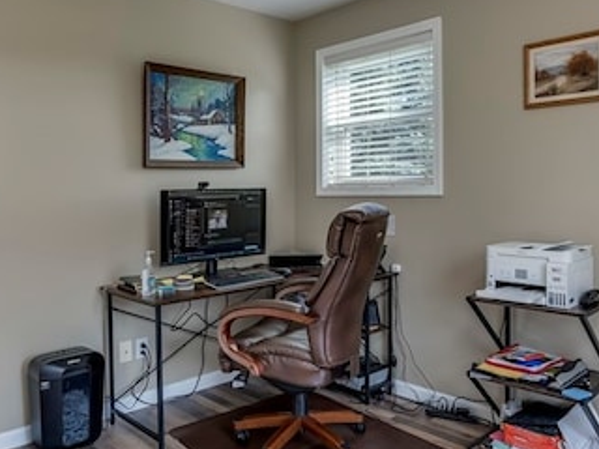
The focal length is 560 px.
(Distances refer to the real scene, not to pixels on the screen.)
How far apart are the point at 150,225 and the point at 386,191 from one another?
1.43 meters

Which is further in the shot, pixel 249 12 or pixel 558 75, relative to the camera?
pixel 249 12

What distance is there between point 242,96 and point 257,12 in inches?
24.4

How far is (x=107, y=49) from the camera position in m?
3.10

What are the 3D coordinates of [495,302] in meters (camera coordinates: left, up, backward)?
(-0.86, -0.34, -2.45)

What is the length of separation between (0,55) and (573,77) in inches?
108

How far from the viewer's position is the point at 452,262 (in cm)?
311

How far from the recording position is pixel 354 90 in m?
3.63

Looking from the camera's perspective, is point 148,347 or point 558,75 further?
point 148,347

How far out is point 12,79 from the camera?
2784 mm

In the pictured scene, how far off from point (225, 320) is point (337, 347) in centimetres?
53

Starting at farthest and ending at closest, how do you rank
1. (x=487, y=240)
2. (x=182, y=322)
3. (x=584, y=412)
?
(x=182, y=322)
(x=487, y=240)
(x=584, y=412)

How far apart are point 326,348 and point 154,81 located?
185 centimetres

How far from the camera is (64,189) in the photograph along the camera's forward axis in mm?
2984

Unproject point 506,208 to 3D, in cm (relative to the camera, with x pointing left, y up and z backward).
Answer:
(-107, 8, -285)

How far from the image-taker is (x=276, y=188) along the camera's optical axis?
156 inches

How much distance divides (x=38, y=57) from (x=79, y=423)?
6.03 ft

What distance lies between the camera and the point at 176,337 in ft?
11.5

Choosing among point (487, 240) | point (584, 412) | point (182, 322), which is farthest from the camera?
point (182, 322)

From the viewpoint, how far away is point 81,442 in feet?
9.25

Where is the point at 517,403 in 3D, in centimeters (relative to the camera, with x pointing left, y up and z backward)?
(-105, -86, -270)

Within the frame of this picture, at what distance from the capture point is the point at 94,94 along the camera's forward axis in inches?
121
